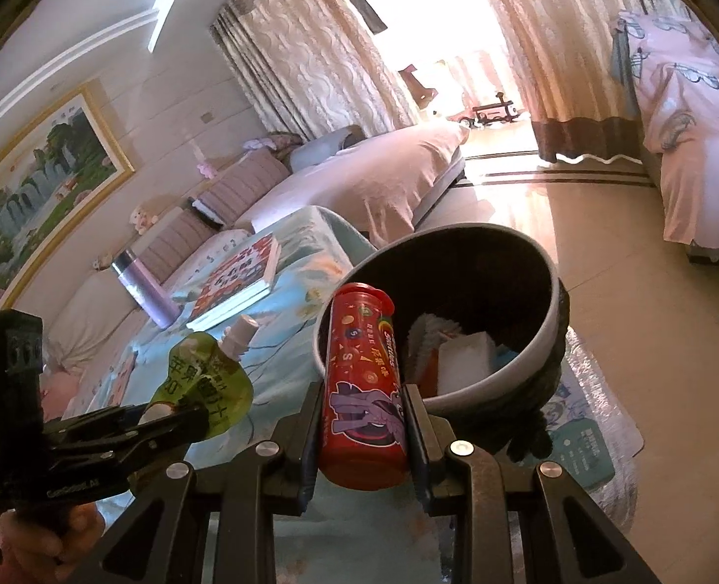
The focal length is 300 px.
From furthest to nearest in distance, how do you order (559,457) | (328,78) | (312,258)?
(328,78)
(312,258)
(559,457)

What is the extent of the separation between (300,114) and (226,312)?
239.6cm

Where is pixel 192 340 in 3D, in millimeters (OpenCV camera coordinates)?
(-110, 30, 176)

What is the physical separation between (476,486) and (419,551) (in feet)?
0.38

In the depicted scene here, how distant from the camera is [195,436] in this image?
137 mm

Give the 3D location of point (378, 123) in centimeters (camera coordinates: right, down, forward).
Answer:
(13.6, -121.4, 193.5)

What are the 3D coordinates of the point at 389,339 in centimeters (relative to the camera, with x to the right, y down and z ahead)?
(1.2, 1.9, 12.1)

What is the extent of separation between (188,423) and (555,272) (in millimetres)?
247

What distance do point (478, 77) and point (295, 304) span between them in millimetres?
3266

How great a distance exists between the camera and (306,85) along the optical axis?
196.7 centimetres

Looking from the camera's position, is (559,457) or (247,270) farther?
(247,270)

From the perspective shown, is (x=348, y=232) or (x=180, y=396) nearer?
(x=180, y=396)

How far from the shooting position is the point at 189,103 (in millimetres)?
1979

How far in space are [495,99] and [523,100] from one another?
159.9 centimetres

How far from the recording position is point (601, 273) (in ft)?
2.32

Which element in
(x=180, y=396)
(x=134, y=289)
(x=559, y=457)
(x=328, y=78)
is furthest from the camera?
(x=328, y=78)

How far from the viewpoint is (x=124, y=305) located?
1649mm

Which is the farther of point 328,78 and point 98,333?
point 328,78

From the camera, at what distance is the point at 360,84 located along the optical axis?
1.75 metres

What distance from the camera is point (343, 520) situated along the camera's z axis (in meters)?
0.14

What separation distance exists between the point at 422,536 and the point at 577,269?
0.94 metres

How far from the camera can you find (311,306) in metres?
0.33

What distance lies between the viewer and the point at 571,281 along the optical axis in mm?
751
